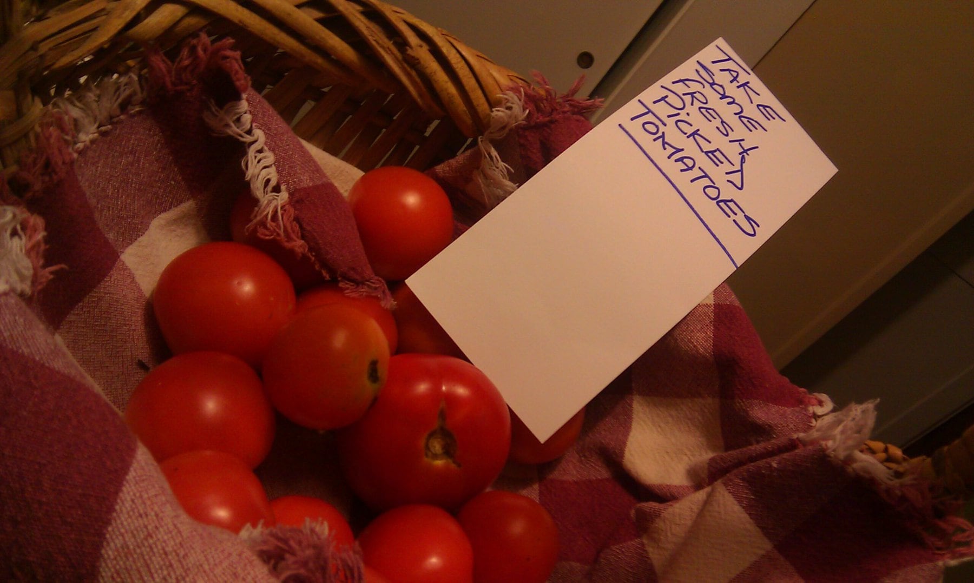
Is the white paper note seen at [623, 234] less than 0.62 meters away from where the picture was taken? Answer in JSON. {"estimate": true}
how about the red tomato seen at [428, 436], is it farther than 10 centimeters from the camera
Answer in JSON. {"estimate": true}
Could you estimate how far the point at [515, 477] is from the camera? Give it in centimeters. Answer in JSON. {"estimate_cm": 35.0}
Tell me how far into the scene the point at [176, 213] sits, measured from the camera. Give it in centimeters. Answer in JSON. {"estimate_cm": 31.4}
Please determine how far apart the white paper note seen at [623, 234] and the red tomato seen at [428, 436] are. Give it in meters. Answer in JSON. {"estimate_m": 0.126}
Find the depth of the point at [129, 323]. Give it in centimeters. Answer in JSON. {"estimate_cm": 29.0}
